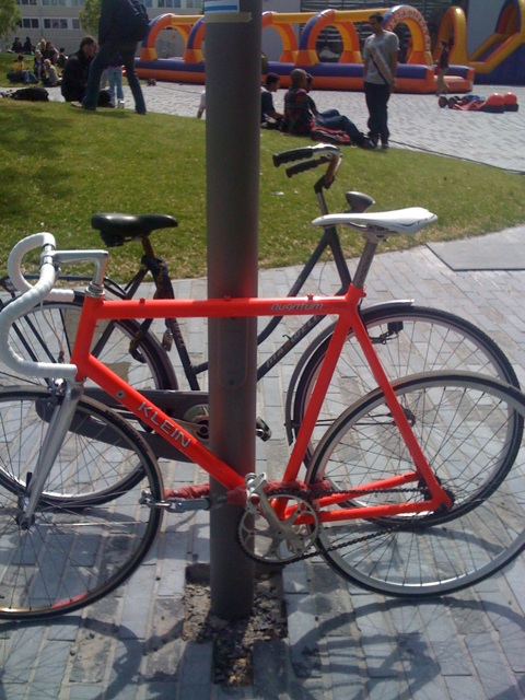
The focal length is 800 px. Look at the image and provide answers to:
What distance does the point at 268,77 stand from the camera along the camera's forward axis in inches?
596

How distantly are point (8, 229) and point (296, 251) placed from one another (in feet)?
8.45

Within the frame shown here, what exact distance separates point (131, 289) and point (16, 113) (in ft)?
28.2

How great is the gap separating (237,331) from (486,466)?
1.30 meters

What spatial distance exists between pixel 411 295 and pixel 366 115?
13.0 meters

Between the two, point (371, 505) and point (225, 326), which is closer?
point (225, 326)

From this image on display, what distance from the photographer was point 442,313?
3105mm

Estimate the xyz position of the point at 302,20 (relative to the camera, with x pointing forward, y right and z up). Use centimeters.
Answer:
(2634, 132, 1091)

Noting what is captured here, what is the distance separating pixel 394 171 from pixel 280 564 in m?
8.28

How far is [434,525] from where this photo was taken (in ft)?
9.96

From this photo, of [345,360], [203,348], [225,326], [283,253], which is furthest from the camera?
[283,253]

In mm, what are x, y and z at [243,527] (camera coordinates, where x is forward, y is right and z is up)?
(2627, -63, -586)

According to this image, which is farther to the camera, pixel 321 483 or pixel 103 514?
pixel 103 514

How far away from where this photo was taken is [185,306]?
7.82ft

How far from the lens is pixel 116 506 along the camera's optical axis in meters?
3.46

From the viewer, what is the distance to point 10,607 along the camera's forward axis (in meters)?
2.83

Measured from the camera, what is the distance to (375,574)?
3.05 m

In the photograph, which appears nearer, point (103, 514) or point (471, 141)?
point (103, 514)

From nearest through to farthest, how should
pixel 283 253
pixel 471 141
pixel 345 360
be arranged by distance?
pixel 345 360 → pixel 283 253 → pixel 471 141

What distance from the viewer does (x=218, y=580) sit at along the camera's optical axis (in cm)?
275

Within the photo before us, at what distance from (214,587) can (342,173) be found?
7.53 meters

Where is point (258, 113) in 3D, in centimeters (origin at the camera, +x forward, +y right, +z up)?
(229, -1, 68)

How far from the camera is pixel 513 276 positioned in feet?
22.0
